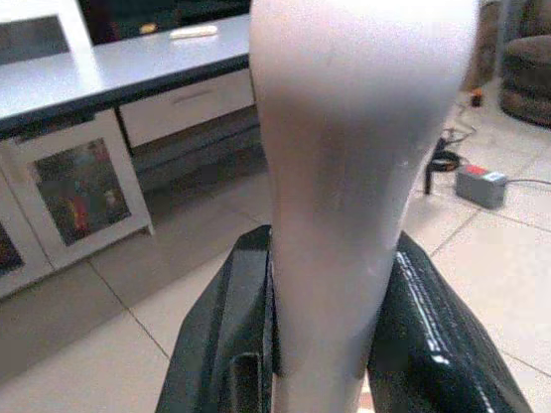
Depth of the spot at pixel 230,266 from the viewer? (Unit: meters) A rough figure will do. 0.07 m
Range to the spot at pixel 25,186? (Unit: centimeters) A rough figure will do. 109 cm
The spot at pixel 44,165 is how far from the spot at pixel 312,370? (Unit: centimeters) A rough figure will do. 122 cm
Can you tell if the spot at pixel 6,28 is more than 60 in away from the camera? no
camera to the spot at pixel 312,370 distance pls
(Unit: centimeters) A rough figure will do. 8 cm
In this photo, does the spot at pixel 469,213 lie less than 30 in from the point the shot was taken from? no
